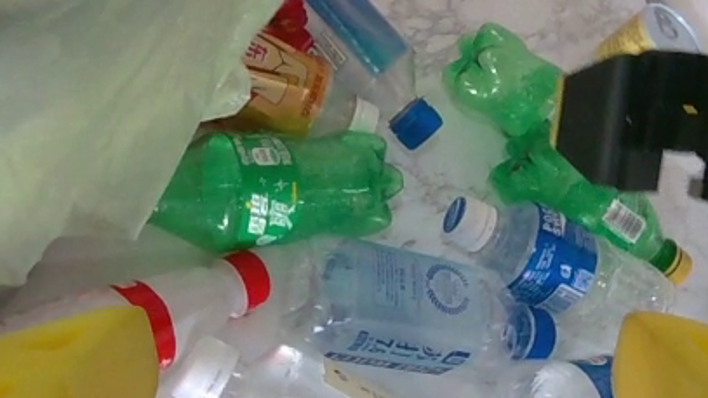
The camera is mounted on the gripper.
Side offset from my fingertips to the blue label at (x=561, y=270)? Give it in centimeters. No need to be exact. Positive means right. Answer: +10
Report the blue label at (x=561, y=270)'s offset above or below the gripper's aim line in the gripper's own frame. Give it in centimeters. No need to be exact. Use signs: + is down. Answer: +20
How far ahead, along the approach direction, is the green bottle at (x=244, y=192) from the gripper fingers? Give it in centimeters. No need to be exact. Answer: 20
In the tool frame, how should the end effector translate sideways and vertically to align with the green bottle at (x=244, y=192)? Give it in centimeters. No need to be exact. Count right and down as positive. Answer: -7, +12
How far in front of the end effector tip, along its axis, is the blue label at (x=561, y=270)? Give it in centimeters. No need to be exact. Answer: 25
